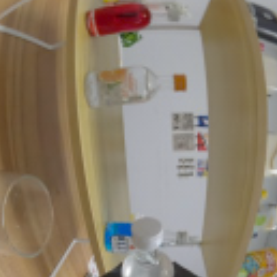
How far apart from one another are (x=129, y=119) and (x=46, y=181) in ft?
5.587

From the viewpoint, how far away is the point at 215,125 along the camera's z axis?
0.941 ft

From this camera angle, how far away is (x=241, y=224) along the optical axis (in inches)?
6.59

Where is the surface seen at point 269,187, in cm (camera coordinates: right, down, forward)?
(168.6, 54.8, 192.0)

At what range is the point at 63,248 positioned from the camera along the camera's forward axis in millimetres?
352

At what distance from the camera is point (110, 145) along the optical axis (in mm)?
261

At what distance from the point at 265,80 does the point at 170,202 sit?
6.958ft

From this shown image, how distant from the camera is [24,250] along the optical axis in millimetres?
104

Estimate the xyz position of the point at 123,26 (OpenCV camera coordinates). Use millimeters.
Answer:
(-16, -123, 175)

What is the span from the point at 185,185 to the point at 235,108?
6.446 ft

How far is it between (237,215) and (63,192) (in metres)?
0.364

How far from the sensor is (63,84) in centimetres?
42.9

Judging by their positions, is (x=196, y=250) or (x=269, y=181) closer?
(x=269, y=181)

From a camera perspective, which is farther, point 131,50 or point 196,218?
point 196,218

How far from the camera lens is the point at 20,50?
25.6cm

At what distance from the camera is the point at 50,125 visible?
1.210ft

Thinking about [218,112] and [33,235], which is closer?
[33,235]
